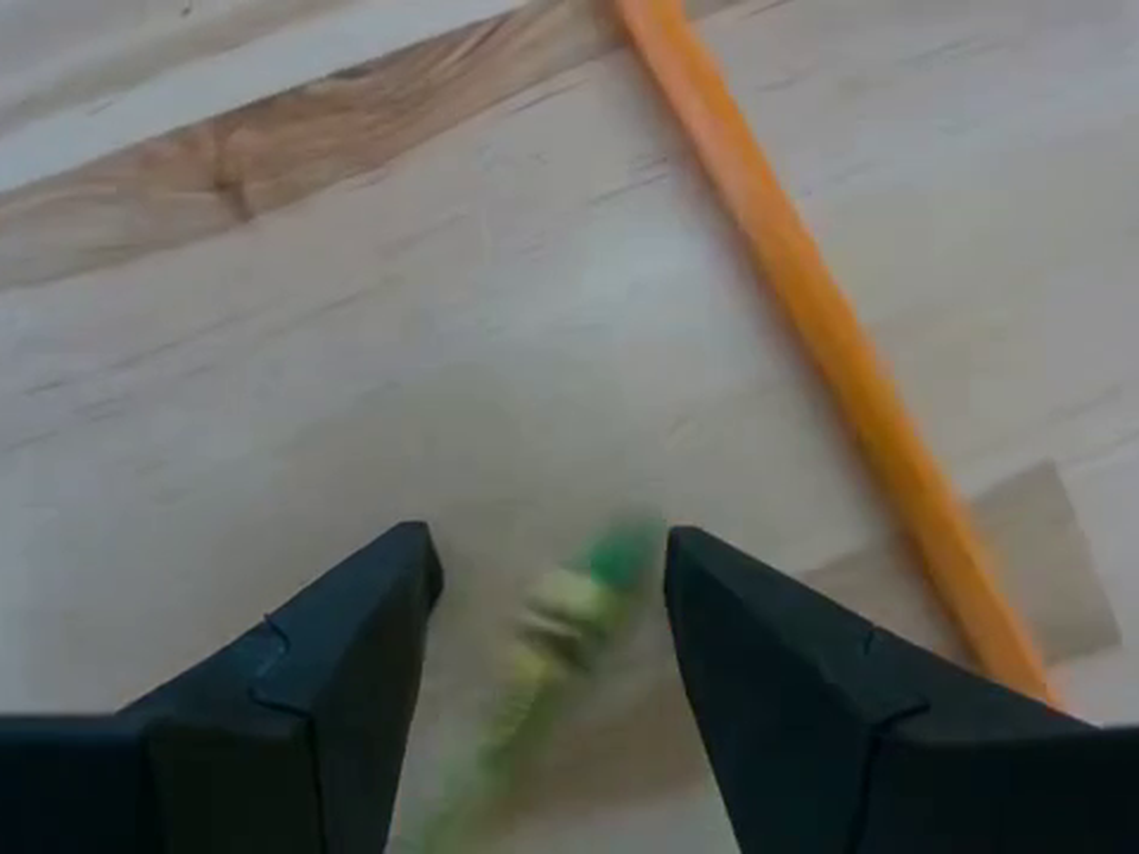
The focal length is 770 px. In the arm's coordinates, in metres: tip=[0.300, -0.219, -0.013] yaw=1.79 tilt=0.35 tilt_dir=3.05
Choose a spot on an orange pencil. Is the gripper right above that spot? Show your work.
Orange pencil: at (907, 470)
Going straight down, the gripper lands at: (553, 567)
Error right in the image ~ 0.042 m
Error up in the image ~ 0.014 m
Image right, in the arm's axes = (cos(yaw), sin(yaw)) = (cos(1.79), sin(1.79)) = (-0.217, 0.976)
Image up, in the arm's axes = (-sin(yaw), cos(yaw)) = (-0.976, -0.217)
Move = error right * image right + error up * image up = 0.042 * (-0.217, 0.976) + 0.014 * (-0.976, -0.217) = (-0.023, 0.038) m
New position = tip + move = (0.300, -0.219) + (-0.023, 0.038) = (0.277, -0.181) m
Length of the move = sqrt((-0.023)**2 + 0.038**2) = 0.044 m
Lined up (within 0.02 m)? 0.044 >= 0.02, so no
